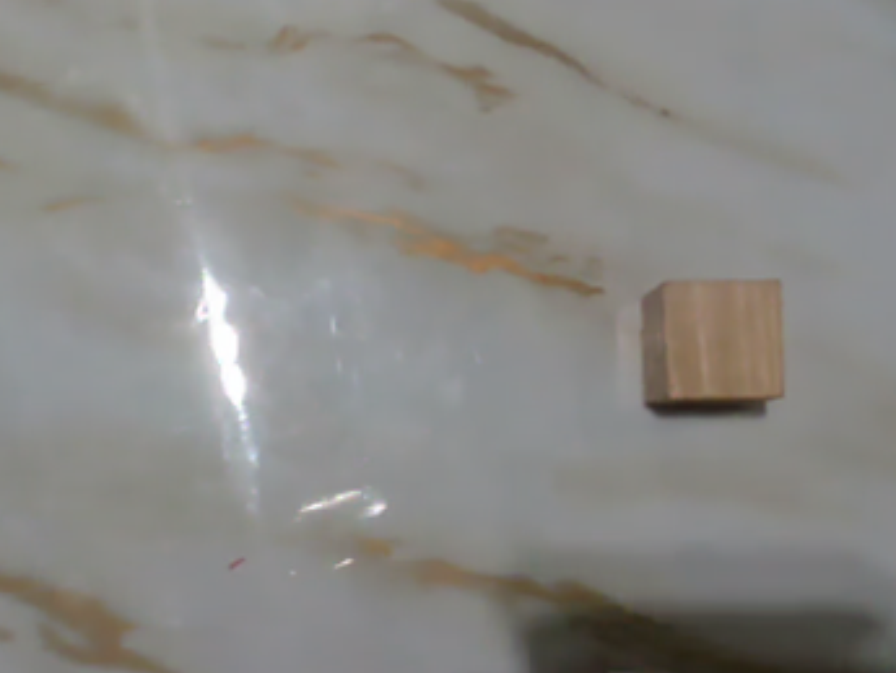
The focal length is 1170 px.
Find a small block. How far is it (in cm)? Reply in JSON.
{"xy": [710, 318], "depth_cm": 29.5}
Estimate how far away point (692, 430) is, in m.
0.323
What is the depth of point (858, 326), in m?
0.325
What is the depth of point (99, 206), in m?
0.322
